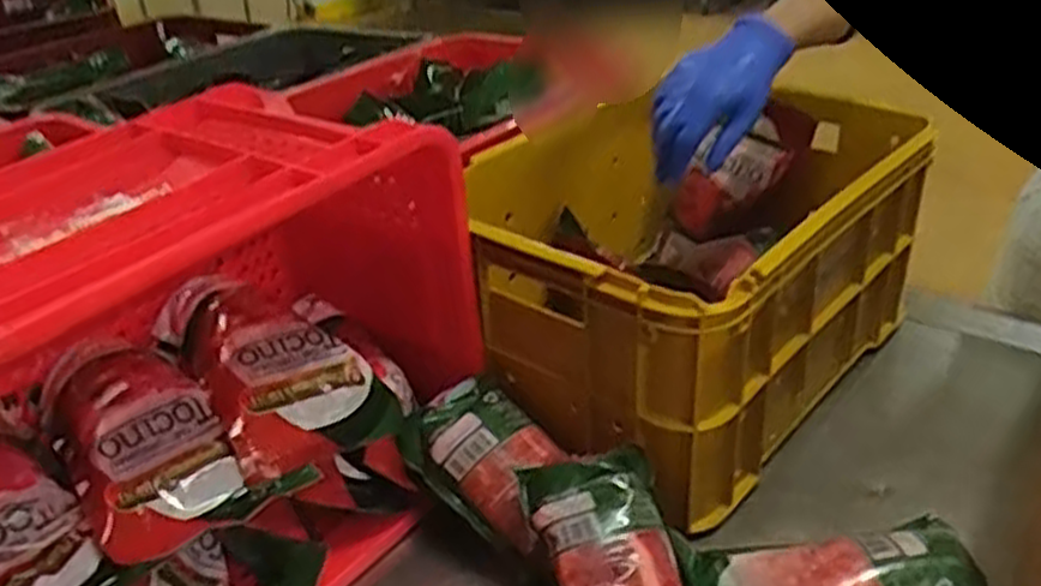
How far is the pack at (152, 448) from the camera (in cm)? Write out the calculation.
Endpoints: (86, 341), (185, 544)
Actual span ≈ 17.2 cm
Span in pixels = sqrt((185 - 86)^2 + (544 - 341)^2) = 226 px
Focal length ≈ 910 px
Depth = focal length * actual span / span in pixels = 910 * 17.2 / 226 = 69.3 cm
